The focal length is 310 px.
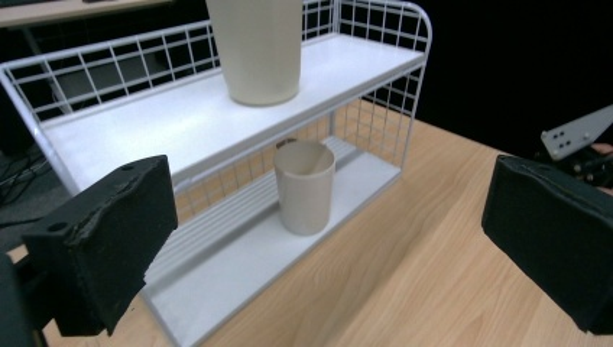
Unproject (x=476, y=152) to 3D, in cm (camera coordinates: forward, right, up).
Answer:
(58.2, 31.6, 4.0)

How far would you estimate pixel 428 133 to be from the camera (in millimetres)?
633

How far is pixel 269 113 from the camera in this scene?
0.898 feet

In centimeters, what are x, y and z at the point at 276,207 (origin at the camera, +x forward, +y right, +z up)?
(44.7, -4.3, -4.8)

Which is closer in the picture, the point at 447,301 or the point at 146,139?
the point at 146,139

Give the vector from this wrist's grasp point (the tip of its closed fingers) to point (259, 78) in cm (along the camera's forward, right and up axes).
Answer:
(15.2, -5.0, 8.2)

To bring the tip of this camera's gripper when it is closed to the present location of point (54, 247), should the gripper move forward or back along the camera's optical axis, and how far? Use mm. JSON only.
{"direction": "back", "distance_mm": 59}

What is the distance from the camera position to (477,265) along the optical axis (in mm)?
389

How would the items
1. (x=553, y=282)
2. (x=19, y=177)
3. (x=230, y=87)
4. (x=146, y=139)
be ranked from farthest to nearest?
(x=19, y=177), (x=230, y=87), (x=146, y=139), (x=553, y=282)

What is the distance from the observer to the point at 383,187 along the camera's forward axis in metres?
0.488

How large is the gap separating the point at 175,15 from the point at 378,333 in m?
2.200

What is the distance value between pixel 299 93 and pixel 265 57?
2.47 inches

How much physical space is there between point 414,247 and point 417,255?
0.039 feet

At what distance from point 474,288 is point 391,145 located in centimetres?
30.4

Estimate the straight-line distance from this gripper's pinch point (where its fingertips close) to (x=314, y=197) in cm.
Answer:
25.0

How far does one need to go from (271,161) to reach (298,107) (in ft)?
0.940

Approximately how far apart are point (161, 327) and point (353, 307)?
20.7 centimetres

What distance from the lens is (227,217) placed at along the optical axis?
1.420 ft

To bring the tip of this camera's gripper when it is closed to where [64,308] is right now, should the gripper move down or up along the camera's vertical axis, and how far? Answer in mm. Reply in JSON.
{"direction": "down", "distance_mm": 23}

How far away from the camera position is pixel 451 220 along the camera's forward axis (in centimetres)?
44.8

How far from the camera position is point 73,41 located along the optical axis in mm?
1623

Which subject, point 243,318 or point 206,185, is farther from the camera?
point 206,185

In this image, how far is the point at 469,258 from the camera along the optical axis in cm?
39.6

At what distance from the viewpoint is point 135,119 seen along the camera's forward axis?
0.272 meters

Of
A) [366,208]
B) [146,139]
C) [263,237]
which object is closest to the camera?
[146,139]

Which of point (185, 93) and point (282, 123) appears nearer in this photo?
point (282, 123)

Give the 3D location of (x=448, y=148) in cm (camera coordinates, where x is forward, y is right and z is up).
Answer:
(59.3, 26.9, 4.9)
